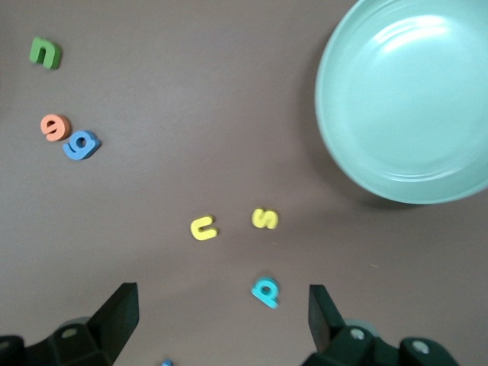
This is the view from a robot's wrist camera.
### Give the depth of the green plate near (412, 98) relative to the camera. Use mm. Use a full sentence.
The image puts the green plate near (412, 98) at a depth of 273 millimetres.

### What's the camera depth reading for the orange letter near (55, 126)? Use mm. Use a full sentence.
From the look of it, the orange letter near (55, 126) is 298 millimetres from the camera.

### For a two-finger grasp, how wide is the orange letter near (55, 126)? Use mm. Use a full sentence.
The physical width of the orange letter near (55, 126) comes out to 30 millimetres.

